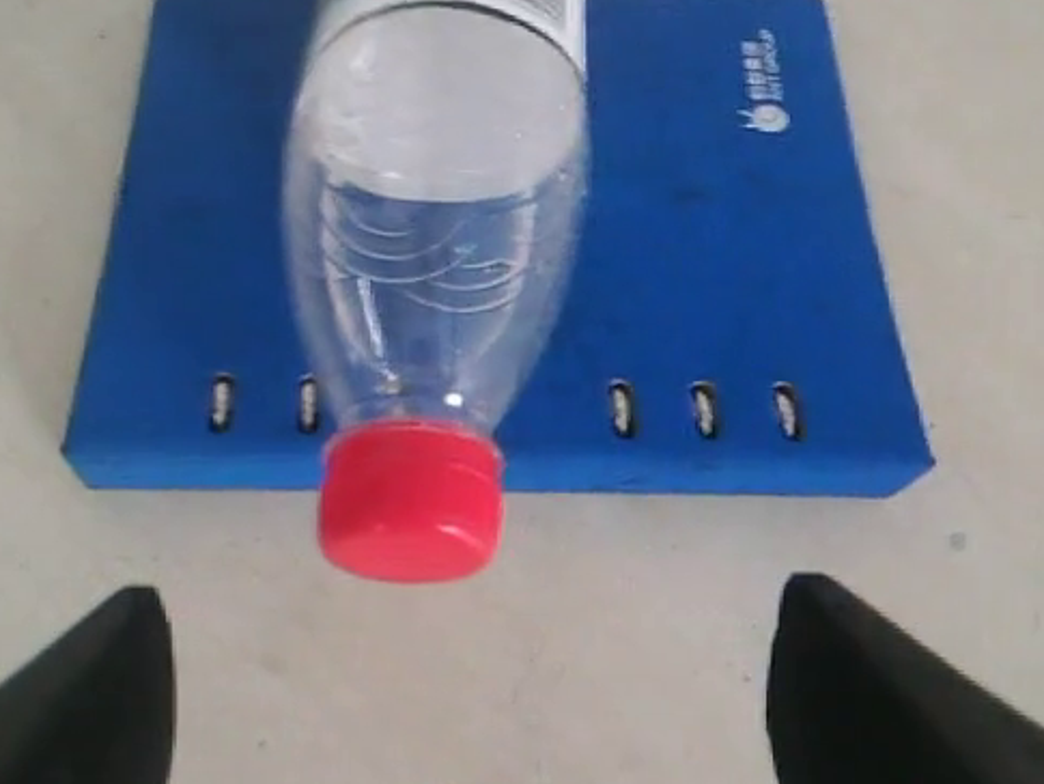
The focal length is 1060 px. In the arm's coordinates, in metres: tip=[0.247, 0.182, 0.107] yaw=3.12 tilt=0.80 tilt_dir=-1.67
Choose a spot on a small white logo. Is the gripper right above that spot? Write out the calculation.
Small white logo: at (760, 87)
Where the gripper would land: (422, 762)
Offset right in the image ≈ 0.084 m
Offset up in the image ≈ 0.171 m
Image right, in the arm's axes = (cos(yaw), sin(yaw)) = (cos(3.12), sin(3.12)) = (-1.000, 0.022)
Image up, in the arm's axes = (-sin(yaw), cos(yaw)) = (-0.022, -1.000)
Move = offset right × image right + offset up × image up = 0.084 × (-1.000, 0.022) + 0.171 × (-0.022, -1.000) = (-0.088, -0.169) m
Goal = tip + move = (0.247, 0.182) + (-0.088, -0.169) = (0.159, 0.013) m
Distance to move = √((-0.088)² + (-0.169)²) = 0.191 m
Lined up (within 0.02 m)? 0.191 ≥ 0.02, so no
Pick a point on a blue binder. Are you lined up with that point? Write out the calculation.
Blue binder: at (692, 222)
Where the gripper would land: (422, 762)
Offset right in the image ≈ 0.061 m
Offset up in the image ≈ 0.124 m
Image right, in the arm's axes = (cos(yaw), sin(yaw)) = (cos(3.12), sin(3.12)) = (-1.000, 0.022)
Image up, in the arm's axes = (-sin(yaw), cos(yaw)) = (-0.022, -1.000)
Move = offset right × image right + offset up × image up = 0.061 × (-1.000, 0.022) + 0.124 × (-0.022, -1.000) = (-0.064, -0.123) m
Goal = tip + move = (0.247, 0.182) + (-0.064, -0.123) = (0.183, 0.059) m
Distance to move = √((-0.064)² + (-0.123)²) = 0.139 m
Lined up (within 0.02 m)? 0.139 ≥ 0.02, so no
